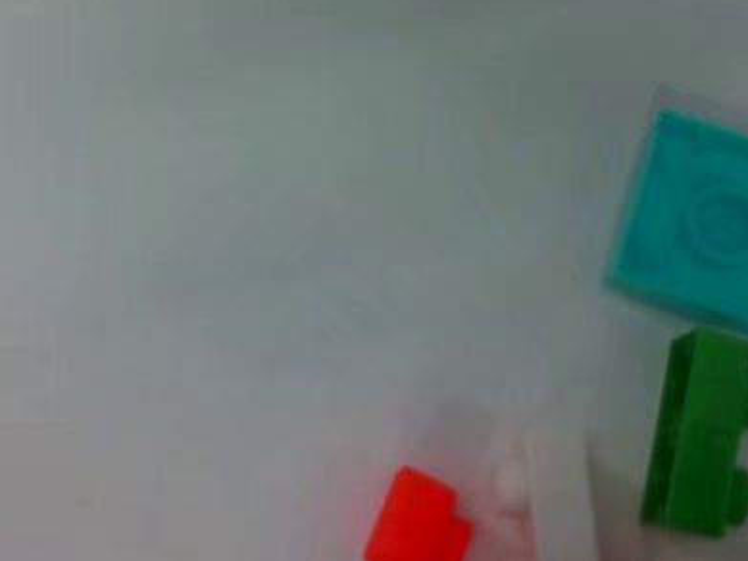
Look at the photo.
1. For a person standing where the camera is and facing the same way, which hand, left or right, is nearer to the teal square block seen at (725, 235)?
right
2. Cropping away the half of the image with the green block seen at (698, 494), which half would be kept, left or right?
left
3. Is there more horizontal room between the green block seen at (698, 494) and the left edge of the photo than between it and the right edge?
yes
